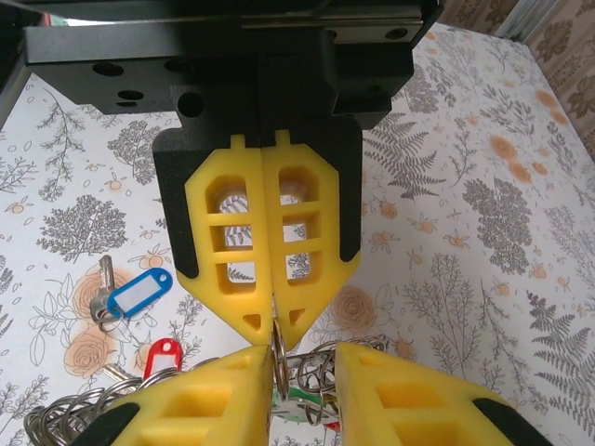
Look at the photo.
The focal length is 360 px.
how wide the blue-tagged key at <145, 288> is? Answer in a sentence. It's about 2.2 cm across.
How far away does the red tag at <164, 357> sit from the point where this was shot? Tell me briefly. Somewhere near 25.3 cm.
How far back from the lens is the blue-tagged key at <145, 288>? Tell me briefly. About 27.2 cm from the camera.
